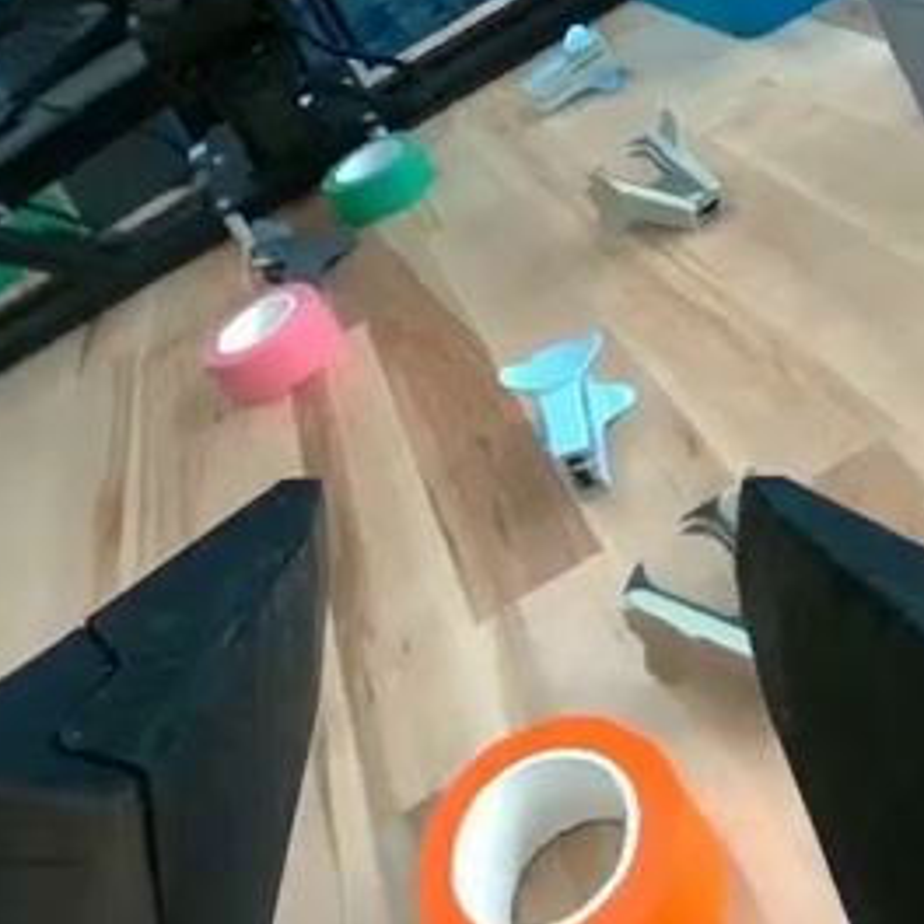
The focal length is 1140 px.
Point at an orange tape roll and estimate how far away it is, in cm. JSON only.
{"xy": [572, 775], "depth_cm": 25.3}
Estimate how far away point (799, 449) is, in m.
0.33
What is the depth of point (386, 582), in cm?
37.4
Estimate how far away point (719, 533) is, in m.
0.29
